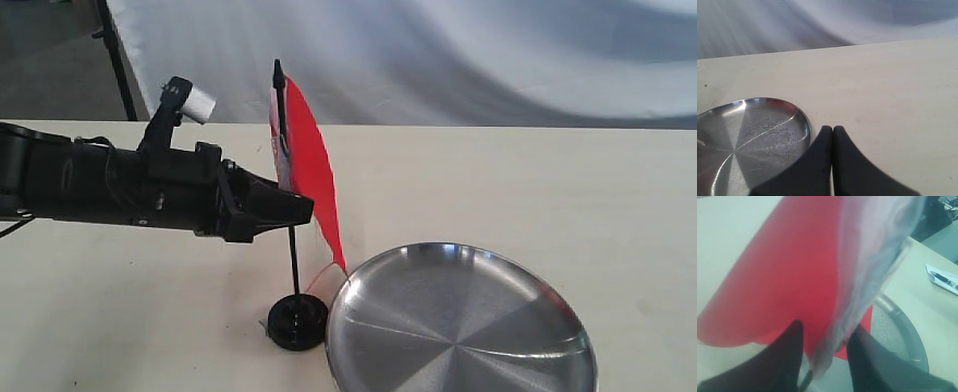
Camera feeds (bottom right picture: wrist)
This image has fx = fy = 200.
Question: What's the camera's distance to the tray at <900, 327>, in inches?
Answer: 15 inches

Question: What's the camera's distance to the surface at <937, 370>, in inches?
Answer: 13 inches

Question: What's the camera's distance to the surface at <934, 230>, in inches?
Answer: 62 inches

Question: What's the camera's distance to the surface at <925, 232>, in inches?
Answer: 63 inches

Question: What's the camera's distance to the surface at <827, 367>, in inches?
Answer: 4 inches

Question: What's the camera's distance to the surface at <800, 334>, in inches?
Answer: 4 inches

